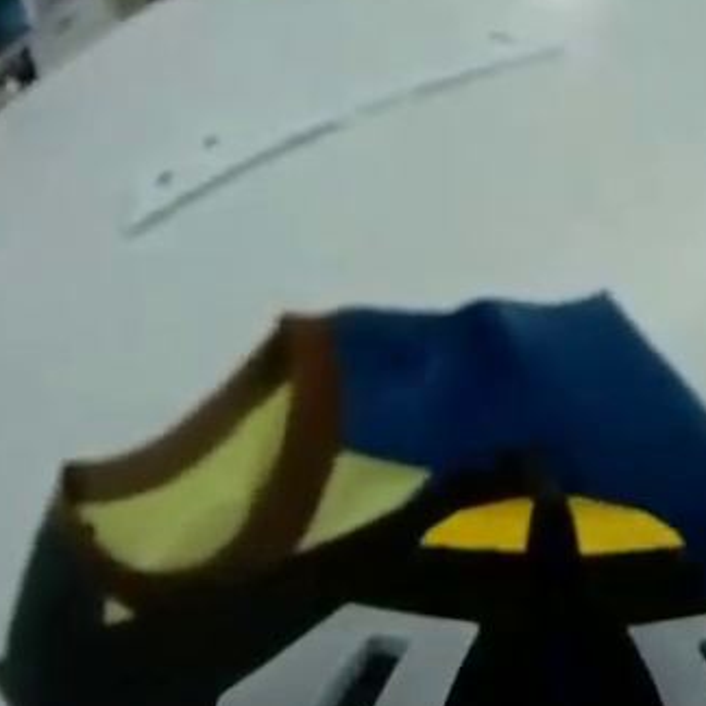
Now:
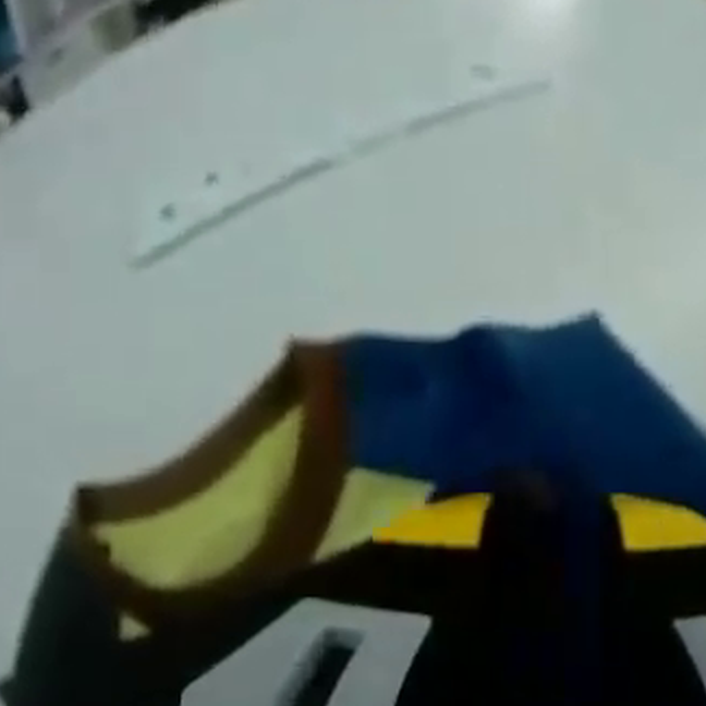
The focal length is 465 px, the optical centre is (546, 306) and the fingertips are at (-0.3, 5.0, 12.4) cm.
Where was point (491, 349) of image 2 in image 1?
[495, 326]
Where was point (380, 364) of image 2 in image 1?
[372, 340]
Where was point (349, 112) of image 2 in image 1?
[358, 78]
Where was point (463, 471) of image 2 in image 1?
[460, 457]
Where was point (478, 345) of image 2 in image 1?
[481, 321]
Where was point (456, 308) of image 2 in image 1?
[459, 282]
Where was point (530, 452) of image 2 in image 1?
[530, 435]
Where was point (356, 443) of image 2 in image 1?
[346, 423]
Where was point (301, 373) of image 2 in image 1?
[290, 347]
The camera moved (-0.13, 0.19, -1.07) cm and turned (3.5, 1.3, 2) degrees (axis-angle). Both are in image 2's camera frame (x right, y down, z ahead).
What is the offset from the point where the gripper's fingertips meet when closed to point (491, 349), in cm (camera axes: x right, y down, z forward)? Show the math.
In image 1: (495, 326)
Lens distortion: small
With the camera's turn undone = (495, 326) rotated by (-3.5, -1.3, -2) degrees = (485, 357)
Shift in y = 357 - 349 = 8 px, too small to triangulate
Depth by eye ≈ 16.3 cm
Right of the camera = (x - centre x) · depth / focal length = (491 - 546) · 16.3 / 465 = -1.9 cm
Down from the camera = (y - centre y) · depth / focal length = (349 - 306) · 16.3 / 465 = 1.5 cm
Offset = (right, down, depth) - fingertips = (-1.9, 1.5, 16.3) - (-0.3, 5.0, 12.4) = (-1.6, -3.5, 3.9) cm
Would closing now pinch that exact spot? no
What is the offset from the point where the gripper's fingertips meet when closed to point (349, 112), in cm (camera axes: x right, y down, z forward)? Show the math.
In image 1: (358, 78)
Lens distortion: too large to triangulate
Depth by eye ≈ 26.3 cm
Right of the camera ≈ -12.8 cm
Down from the camera ≈ -12.6 cm
Offset = (right, down, depth) - fingertips = (-12.8, -12.6, 26.3) - (-0.3, 5.0, 12.4) = (-12.5, -17.6, 13.9) cm
Would closing now pinch that exact spot? no
